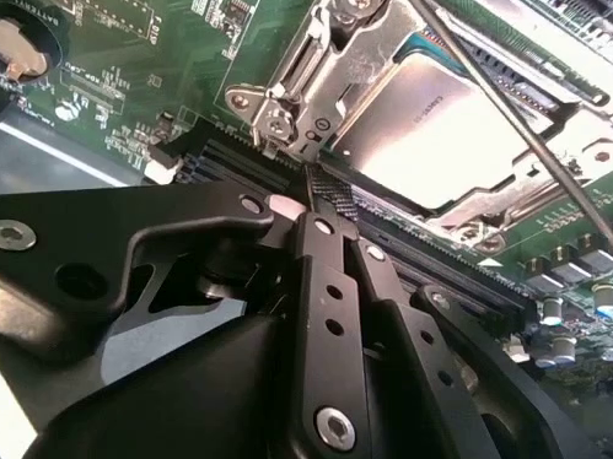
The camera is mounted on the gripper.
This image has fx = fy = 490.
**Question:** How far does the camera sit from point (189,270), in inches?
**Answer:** Measured from the camera, point (189,270) is 4.2 inches away.

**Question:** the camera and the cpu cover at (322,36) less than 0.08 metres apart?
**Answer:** no

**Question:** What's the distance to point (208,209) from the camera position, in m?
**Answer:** Point (208,209) sits 0.102 metres from the camera.

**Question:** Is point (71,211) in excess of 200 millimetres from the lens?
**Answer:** no

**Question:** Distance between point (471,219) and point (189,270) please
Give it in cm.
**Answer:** The estimated distance from point (189,270) to point (471,219) is 8.7 centimetres.

